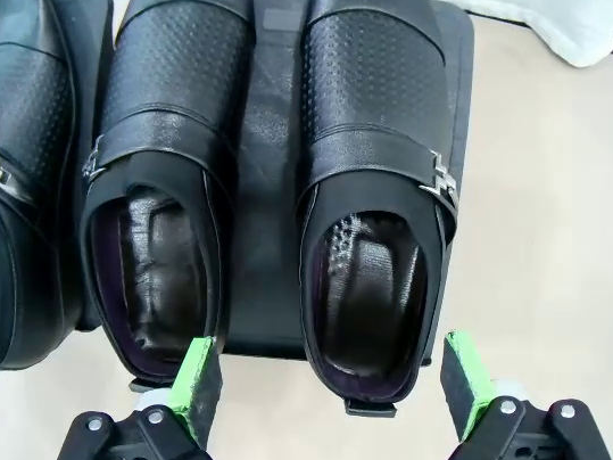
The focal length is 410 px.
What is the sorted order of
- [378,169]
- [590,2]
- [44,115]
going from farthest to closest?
1. [590,2]
2. [44,115]
3. [378,169]

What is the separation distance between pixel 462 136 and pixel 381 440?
269mm

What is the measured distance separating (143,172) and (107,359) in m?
0.25

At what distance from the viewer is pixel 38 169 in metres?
0.21

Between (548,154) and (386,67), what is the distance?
255mm

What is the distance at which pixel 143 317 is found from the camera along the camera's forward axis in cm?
23.4

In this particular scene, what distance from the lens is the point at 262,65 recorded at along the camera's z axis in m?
0.24

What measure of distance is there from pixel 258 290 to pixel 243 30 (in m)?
0.16

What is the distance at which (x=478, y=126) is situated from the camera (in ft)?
1.14

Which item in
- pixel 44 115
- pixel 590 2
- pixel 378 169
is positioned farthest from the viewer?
pixel 590 2

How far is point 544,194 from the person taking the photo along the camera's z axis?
0.35m

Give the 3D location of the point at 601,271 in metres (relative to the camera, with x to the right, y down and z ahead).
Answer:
(0.304, 0.043, 0.346)

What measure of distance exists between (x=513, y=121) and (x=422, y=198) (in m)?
0.25

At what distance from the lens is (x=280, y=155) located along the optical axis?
0.830 feet

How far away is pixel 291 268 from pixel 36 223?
0.16 meters

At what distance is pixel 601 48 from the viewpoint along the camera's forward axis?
0.35 m

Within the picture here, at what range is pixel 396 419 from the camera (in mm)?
337

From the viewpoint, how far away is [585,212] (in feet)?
1.14

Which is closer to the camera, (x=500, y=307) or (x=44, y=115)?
(x=44, y=115)

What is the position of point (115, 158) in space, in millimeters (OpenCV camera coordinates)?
(-86, -32, 168)

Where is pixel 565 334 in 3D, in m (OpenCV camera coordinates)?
(0.257, 0.104, 0.343)

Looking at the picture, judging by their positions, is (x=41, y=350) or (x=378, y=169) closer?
(x=378, y=169)

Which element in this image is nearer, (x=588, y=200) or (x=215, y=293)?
(x=215, y=293)
